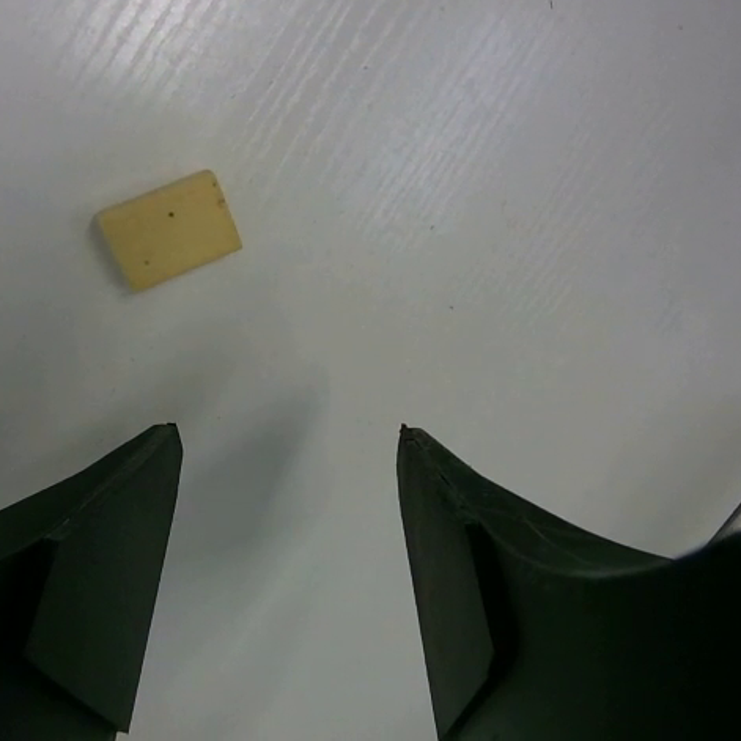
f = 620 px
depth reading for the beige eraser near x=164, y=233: 161 mm.
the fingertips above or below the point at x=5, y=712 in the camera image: Above.
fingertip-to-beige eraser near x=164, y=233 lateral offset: Left by 31 mm.
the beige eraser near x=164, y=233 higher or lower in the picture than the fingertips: Higher.
